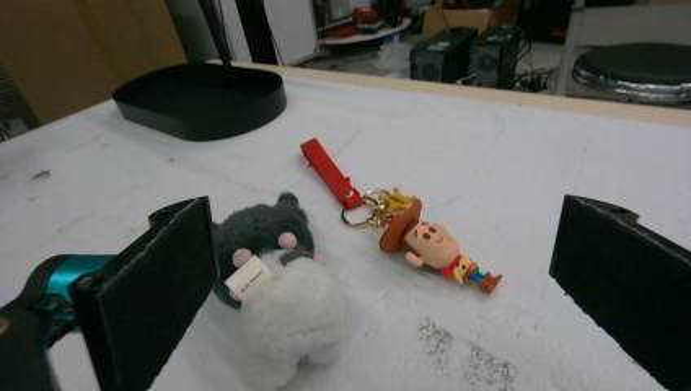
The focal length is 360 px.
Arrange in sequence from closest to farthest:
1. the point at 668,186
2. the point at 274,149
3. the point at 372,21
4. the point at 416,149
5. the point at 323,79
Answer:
the point at 668,186, the point at 416,149, the point at 274,149, the point at 323,79, the point at 372,21

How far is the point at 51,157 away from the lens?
43.7 centimetres

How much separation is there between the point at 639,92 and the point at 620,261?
3.247ft

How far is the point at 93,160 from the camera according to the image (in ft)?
1.36

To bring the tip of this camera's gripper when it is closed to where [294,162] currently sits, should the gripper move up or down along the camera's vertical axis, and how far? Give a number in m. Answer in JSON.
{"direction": "up", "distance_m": 0.039}

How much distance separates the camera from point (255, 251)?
0.18 meters

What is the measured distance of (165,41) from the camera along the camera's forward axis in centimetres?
190.1

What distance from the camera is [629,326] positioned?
71 millimetres

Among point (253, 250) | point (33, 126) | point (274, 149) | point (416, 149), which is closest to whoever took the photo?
point (253, 250)

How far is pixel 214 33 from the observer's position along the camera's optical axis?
1.608 ft

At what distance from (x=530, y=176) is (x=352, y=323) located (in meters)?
0.18

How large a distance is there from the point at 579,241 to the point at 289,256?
122 millimetres

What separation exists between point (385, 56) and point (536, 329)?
2562 mm

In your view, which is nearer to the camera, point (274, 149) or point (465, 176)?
point (465, 176)

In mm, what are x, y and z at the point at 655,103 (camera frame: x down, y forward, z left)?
(-209, 801, -707)

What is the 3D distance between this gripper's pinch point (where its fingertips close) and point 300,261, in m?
0.07

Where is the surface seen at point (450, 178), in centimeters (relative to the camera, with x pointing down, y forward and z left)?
(-1.4, 29.1, -8.7)

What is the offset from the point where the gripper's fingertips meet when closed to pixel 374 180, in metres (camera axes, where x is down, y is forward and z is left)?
(-0.019, 0.192, -0.016)

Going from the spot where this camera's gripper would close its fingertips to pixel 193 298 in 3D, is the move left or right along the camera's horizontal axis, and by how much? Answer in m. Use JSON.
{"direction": "left", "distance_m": 0.043}

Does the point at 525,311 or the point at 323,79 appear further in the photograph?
the point at 323,79

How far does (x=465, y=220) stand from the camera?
250 millimetres

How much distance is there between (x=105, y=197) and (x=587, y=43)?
1788mm

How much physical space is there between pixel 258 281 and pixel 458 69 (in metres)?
1.65

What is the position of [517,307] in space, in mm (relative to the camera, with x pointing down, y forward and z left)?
(61, 191, -93)

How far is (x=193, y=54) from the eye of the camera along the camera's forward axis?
2180 millimetres

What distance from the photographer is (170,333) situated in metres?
0.07

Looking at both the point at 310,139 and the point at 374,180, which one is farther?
the point at 310,139
